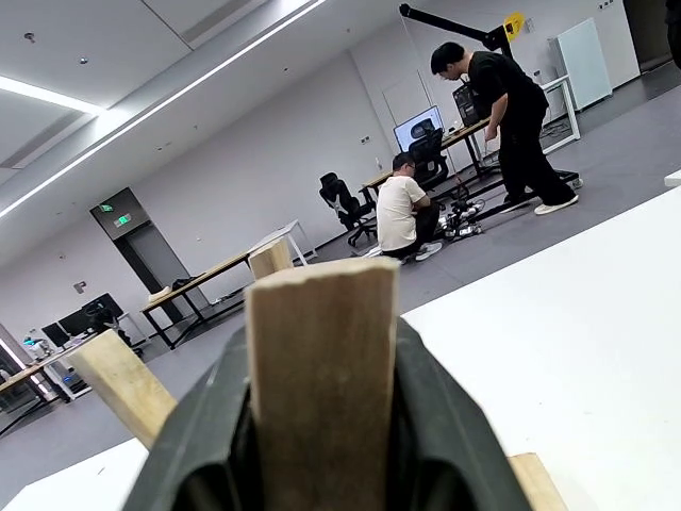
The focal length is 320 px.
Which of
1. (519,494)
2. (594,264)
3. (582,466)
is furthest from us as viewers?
(594,264)

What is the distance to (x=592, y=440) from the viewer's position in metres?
0.228

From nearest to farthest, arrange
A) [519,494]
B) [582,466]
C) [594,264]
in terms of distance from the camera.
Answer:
[519,494] → [582,466] → [594,264]

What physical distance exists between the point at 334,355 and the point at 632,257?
45.3cm

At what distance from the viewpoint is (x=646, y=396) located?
0.234 m

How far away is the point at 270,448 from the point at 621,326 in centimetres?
35.9

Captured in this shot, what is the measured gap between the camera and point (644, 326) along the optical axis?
28.3 centimetres

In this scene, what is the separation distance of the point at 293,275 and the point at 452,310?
0.426 m

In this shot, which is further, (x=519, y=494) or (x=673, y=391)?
(x=673, y=391)

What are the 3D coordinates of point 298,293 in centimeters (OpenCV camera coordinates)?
(-0.7, 0.2, 5.7)

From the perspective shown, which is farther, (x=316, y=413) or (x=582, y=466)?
(x=582, y=466)

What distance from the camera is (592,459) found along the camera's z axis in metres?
0.217

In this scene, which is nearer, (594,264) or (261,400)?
(261,400)

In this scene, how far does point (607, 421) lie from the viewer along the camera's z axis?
234mm

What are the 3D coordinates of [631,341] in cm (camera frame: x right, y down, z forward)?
(25.5, 5.3, 27.7)

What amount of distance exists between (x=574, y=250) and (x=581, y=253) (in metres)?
0.013

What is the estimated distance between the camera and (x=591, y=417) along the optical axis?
242 mm

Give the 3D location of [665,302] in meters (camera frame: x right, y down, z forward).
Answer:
(0.299, 0.020, 0.290)

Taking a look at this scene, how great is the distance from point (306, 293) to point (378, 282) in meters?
0.013

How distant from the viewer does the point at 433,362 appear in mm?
68

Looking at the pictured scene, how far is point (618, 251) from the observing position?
0.383 metres

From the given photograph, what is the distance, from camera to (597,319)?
0.315m

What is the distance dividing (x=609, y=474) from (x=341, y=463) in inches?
9.59
